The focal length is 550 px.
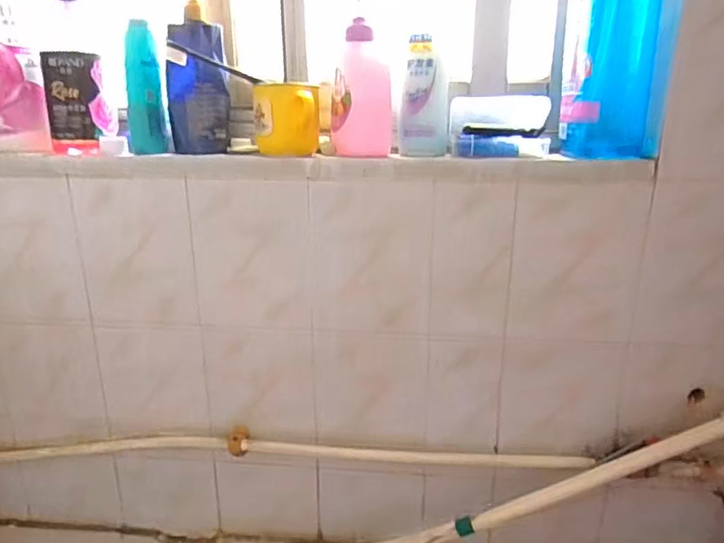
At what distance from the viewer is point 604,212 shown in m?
0.621

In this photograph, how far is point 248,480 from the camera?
2.588 ft

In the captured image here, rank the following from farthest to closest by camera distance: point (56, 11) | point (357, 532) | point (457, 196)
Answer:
1. point (357, 532)
2. point (56, 11)
3. point (457, 196)

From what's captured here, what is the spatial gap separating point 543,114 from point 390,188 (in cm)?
21.0

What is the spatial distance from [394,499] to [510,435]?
19.0cm

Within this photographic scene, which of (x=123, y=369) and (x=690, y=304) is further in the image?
(x=123, y=369)

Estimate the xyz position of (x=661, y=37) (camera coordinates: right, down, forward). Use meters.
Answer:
(0.319, -0.249, 0.579)

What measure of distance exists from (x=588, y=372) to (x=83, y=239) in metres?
0.666

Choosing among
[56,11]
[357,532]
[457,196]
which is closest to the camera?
[457,196]

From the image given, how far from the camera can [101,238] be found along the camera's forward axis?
0.704m

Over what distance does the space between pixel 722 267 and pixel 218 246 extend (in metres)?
0.591

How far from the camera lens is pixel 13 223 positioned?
2.292ft

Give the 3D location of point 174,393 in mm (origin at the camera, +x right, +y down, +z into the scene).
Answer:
(-257, 167, 758)

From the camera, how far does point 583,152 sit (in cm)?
63.2

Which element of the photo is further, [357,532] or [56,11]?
[357,532]

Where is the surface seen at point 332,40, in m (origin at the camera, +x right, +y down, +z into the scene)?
(-0.037, -0.293, 0.697)

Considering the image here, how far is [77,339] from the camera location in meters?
0.752

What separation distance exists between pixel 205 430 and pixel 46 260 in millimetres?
306

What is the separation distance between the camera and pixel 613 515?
2.406 ft

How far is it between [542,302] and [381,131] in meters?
0.285

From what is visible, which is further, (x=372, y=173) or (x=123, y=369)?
(x=123, y=369)

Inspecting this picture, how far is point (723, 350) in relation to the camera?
2.161ft

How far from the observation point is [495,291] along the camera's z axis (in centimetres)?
66.3
